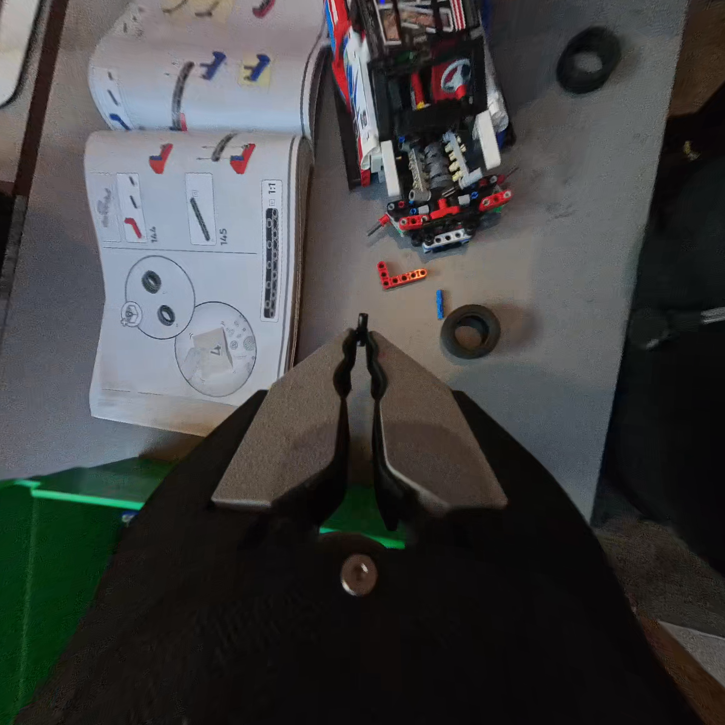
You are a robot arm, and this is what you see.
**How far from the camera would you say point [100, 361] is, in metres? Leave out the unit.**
0.293

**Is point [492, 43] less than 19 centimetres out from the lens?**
no

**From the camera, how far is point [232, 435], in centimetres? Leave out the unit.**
8.0

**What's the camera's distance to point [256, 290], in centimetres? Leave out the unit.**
25.7

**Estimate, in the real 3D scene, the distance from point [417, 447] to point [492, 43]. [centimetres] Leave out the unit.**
36.9

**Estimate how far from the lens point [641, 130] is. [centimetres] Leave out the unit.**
24.9

